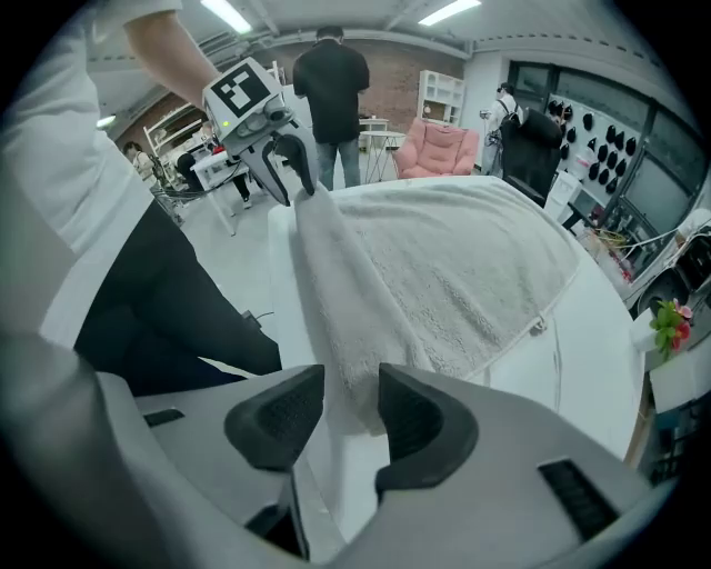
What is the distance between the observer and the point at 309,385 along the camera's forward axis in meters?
0.084

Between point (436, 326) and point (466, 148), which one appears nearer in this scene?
point (436, 326)

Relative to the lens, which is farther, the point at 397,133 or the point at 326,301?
the point at 397,133

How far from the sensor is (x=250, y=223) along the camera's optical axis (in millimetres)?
1619

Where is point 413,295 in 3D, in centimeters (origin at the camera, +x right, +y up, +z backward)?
(6.1, -1.4, -16.4)

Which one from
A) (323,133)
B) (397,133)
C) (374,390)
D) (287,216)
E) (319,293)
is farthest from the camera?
(397,133)

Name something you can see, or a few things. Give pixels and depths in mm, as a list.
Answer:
- towel (446,267): 184 mm

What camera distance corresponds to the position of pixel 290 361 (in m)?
0.134

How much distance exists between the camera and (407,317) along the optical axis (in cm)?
15.0

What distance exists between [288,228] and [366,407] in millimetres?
251

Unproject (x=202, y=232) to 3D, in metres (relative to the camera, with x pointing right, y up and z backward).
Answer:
(-1.852, 0.593, -1.604)

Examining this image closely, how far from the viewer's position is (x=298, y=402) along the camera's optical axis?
0.070 metres

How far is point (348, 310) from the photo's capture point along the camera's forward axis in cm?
14.5

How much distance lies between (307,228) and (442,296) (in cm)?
18.2

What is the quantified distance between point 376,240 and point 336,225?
56mm

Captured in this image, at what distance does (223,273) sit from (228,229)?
1.851 feet

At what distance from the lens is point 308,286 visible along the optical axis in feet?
0.593

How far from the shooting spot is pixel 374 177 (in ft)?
7.098
